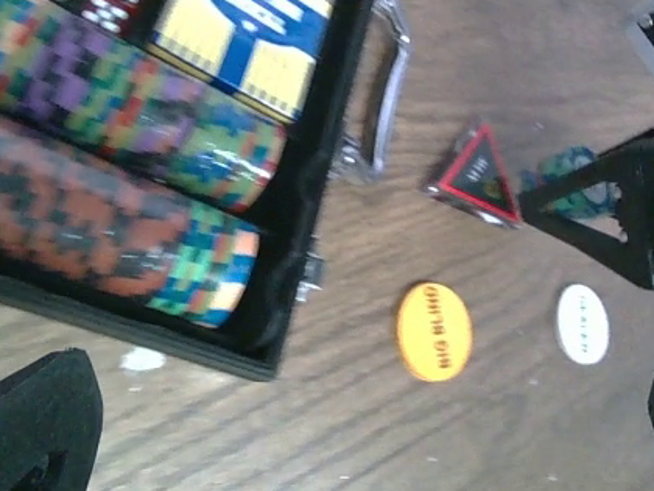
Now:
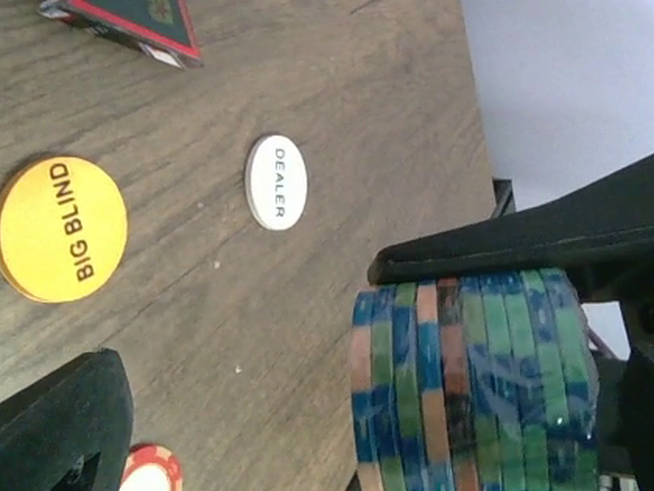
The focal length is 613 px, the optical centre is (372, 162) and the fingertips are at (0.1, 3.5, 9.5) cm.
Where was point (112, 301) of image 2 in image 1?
[460, 390]
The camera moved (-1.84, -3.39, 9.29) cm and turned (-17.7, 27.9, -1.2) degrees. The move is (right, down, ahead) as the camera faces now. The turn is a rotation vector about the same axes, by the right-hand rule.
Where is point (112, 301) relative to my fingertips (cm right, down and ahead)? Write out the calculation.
Match in image 1: (460, 390)
Lens distortion: small
With the camera's turn undone = (460, 390) rotated by (17.7, -27.9, 1.2) degrees = (151, 192)
Parallax in y = 192 − 301 = -109 px
Pixels from centre = 192 − 162 = 30 px
Depth = (focal length × move down − pixels from centre × move ahead) ÷ parallax = (613 × (-3.39) − 30 × 9.29) ÷ (-109) = (-2078.07 − 278.7) ÷ (-109) = -2356.77 ÷ (-109) = 21.6 cm
Right of the camera = (x − centre x) × depth ÷ focal length = (112 − 372) × 21.6 ÷ 613 = -9.2 cm
Down from the camera = (y − centre y) × depth ÷ focal length = (301 − 162) × 21.6 ÷ 613 = 4.9 cm
Offset = (right, down, depth) − fingertips = (-9.2, 4.9, 21.6) − (0.1, 3.5, 9.5) = (-9.3, 1.4, 12.1) cm
Would closing now pinch that exact spot? no
